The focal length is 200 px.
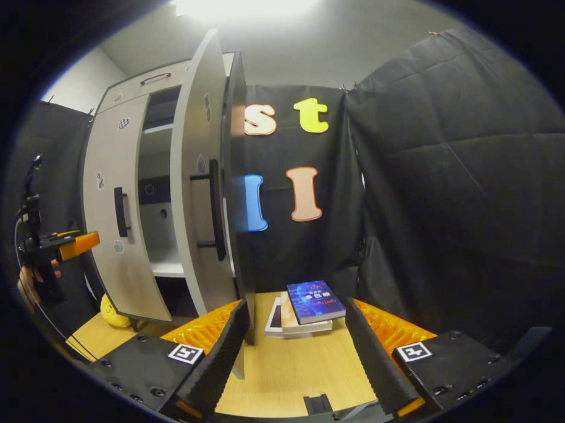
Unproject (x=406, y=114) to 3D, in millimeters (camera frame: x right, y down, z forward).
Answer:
(470, -437, 576)

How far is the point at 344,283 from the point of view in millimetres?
1063

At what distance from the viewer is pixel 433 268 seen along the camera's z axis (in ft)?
1.868

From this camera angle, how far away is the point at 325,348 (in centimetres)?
50.6

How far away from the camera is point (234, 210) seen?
0.493 metres

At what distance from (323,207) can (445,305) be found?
832 mm

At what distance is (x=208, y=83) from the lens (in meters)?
0.266

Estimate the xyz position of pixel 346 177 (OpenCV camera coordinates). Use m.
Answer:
(0.355, -0.220, 1.053)

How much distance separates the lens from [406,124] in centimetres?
58.9

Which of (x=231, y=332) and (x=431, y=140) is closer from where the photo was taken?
(x=231, y=332)

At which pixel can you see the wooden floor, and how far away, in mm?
(289, 369), 415 mm

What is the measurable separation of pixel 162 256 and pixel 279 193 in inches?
26.41

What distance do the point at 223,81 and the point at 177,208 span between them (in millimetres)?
425

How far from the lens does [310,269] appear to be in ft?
3.592

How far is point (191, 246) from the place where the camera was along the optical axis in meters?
0.220

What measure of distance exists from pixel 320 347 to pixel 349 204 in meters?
0.815

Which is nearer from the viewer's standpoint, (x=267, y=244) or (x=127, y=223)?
(x=127, y=223)

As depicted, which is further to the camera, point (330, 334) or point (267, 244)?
point (267, 244)
